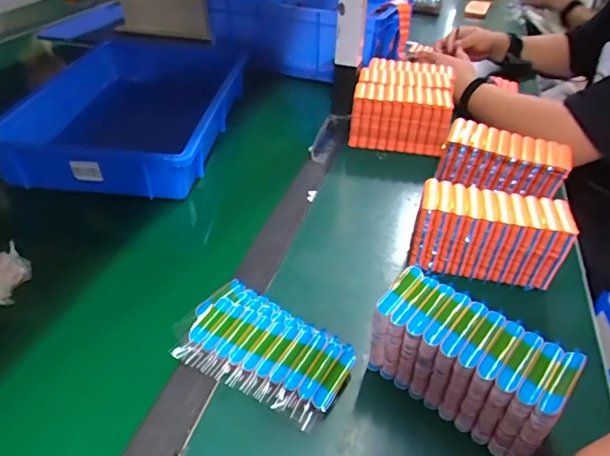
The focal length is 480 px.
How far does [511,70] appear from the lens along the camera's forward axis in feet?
4.019

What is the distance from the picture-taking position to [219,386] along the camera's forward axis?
427 mm

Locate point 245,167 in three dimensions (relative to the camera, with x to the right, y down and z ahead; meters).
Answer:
(-0.100, -0.101, 0.808)

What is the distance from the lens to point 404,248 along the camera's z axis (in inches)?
24.22

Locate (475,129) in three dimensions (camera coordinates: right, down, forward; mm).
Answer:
(241, -140, 685)

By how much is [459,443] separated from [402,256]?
244 mm

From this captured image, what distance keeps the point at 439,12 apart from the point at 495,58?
83.2cm

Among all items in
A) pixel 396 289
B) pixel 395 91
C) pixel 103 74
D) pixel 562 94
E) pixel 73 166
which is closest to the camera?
pixel 396 289

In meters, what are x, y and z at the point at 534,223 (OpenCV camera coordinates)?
(0.267, -0.005, 0.562)

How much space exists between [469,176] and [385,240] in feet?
0.568

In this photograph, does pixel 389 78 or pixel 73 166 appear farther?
pixel 389 78

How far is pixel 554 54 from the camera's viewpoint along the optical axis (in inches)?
49.53

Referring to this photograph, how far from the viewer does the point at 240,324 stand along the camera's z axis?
1.566 ft

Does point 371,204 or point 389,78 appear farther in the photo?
point 389,78

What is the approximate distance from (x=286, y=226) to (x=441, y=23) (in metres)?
1.664

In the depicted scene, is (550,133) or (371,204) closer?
(371,204)

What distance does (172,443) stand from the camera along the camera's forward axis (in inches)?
15.36

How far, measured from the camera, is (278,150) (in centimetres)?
82.7

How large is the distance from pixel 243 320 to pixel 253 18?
0.784m

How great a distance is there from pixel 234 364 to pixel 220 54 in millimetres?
752

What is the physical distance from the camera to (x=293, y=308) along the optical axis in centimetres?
51.2

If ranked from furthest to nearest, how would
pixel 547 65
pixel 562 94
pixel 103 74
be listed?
pixel 562 94 > pixel 547 65 > pixel 103 74

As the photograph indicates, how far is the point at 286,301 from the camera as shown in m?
0.516
